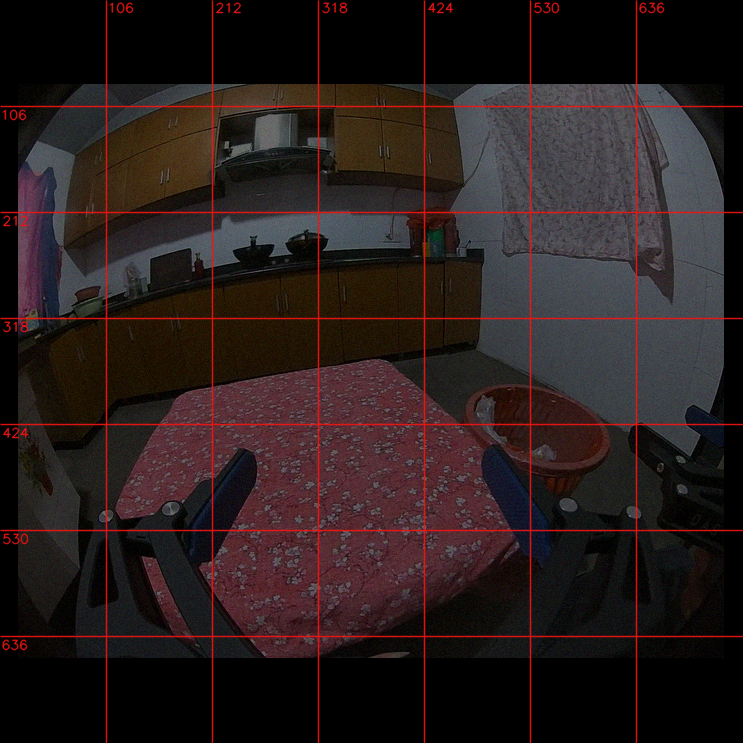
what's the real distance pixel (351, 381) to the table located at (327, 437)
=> Roughly 0.20 metres.
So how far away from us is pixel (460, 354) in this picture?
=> Roughly 2.14 metres.
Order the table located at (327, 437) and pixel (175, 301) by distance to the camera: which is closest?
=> The table located at (327, 437).
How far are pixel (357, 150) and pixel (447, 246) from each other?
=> Roughly 1.11 metres.
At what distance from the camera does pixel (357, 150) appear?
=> Roughly 1.52 metres.
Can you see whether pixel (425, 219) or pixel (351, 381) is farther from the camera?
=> Pixel (425, 219).
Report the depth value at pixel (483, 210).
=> Roughly 1.75 metres.
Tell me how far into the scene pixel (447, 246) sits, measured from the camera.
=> Roughly 2.11 metres.
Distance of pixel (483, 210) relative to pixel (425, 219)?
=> Roughly 0.50 metres.
